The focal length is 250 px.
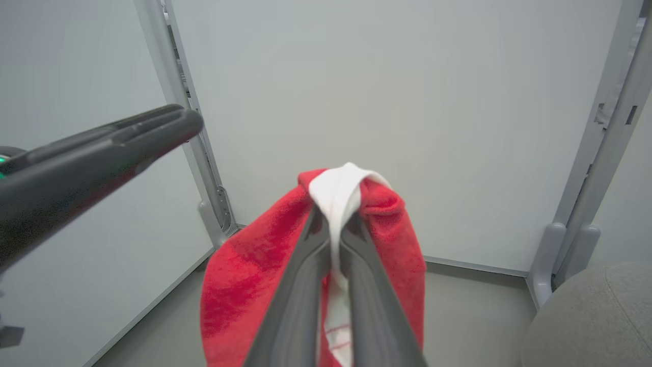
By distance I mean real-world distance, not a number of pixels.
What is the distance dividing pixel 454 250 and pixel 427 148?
11.80 inches

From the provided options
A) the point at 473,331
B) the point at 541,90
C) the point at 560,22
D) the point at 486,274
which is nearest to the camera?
the point at 560,22

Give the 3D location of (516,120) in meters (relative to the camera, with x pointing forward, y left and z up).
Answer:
(0.500, -0.386, 0.163)

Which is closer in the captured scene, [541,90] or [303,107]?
[541,90]

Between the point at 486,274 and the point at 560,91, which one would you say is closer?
the point at 560,91

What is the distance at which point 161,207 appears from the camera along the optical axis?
2.189 ft

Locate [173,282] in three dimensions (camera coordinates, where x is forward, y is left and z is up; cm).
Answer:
(72.2, 44.7, -23.9)

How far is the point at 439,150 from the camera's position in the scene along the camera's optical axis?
1.906 feet

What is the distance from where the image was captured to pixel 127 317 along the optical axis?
60.1 cm

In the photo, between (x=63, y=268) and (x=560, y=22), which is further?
(x=63, y=268)

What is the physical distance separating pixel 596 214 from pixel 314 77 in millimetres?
705

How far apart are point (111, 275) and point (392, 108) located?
0.754 meters

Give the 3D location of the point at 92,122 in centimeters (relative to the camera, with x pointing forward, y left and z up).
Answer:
(50.2, 48.6, 16.2)

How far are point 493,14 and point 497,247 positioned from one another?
517 millimetres

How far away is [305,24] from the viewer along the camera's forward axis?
0.541m

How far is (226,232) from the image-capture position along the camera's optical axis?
3.128 ft

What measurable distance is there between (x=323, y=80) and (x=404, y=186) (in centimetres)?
33.0

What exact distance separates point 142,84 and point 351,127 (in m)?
0.518

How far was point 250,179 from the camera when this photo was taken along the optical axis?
0.844m

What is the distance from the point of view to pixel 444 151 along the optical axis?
57.9 cm

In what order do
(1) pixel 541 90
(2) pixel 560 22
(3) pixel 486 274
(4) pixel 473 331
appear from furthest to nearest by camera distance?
(3) pixel 486 274, (4) pixel 473 331, (1) pixel 541 90, (2) pixel 560 22

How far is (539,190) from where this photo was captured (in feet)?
1.780

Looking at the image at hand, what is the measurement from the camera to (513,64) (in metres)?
0.457
